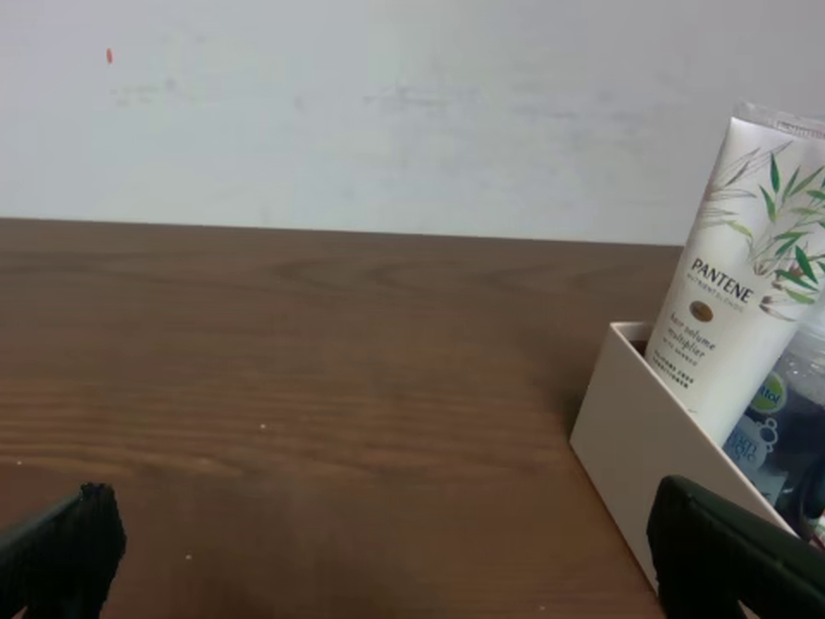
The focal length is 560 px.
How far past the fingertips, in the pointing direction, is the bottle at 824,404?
143 mm.
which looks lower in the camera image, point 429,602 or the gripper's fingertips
Point 429,602.
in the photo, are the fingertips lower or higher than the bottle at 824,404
Lower.
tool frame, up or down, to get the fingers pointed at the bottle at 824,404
Down.
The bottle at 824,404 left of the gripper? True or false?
False.
